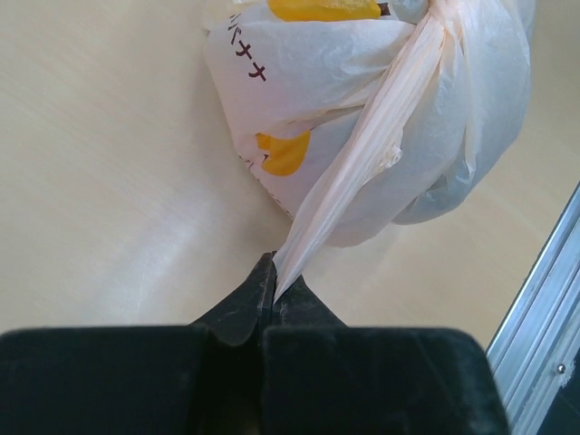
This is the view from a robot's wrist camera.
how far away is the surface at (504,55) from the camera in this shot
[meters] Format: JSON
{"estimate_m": 0.136}
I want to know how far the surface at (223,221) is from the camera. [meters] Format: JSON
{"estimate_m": 0.291}
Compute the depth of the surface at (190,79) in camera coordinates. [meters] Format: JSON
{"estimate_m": 0.290}
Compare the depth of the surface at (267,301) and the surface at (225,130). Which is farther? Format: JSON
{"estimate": "surface at (225,130)"}
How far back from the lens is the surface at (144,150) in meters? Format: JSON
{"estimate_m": 0.280}
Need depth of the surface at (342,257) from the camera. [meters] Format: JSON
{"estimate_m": 0.312}
